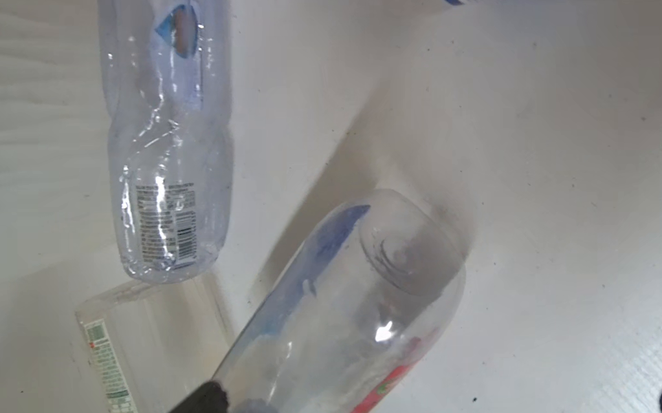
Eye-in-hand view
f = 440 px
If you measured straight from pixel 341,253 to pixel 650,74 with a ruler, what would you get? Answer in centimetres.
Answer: 13.4cm
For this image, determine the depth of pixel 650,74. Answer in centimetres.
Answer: 13.3cm
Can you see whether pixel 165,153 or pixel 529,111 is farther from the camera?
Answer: pixel 165,153
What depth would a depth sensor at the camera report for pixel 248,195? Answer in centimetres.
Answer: 28.7cm
